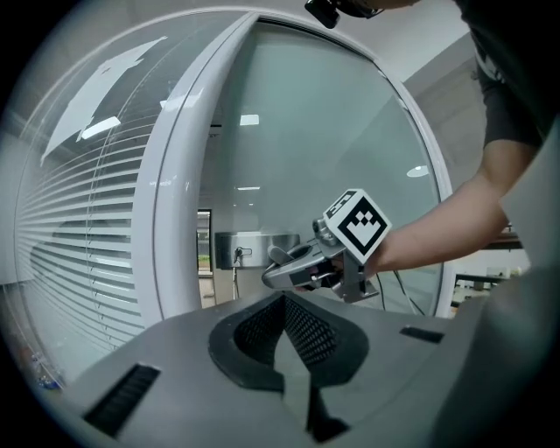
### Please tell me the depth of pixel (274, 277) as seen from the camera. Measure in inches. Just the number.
7.4

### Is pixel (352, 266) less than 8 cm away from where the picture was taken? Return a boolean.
false

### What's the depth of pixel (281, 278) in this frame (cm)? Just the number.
18.5

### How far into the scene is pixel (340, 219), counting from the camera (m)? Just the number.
0.148

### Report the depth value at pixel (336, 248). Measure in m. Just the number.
0.159

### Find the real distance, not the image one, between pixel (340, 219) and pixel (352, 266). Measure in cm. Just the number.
6.2

